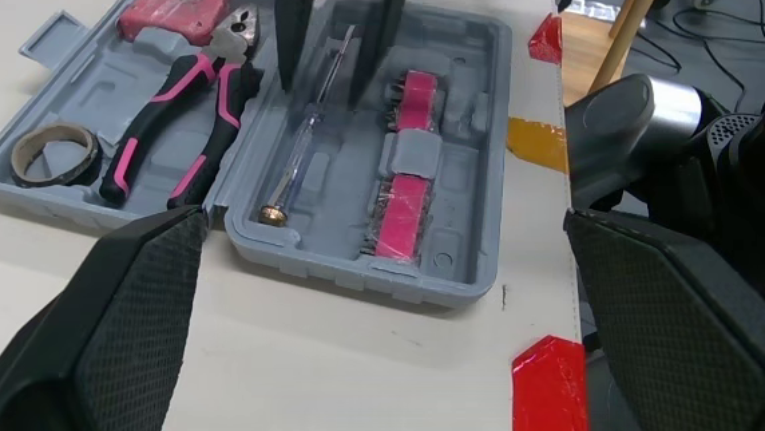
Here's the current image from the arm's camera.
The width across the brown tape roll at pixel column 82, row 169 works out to 43mm.
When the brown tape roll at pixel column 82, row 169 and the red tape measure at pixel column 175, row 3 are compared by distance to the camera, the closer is the brown tape roll.
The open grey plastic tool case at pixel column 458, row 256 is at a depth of 241mm.
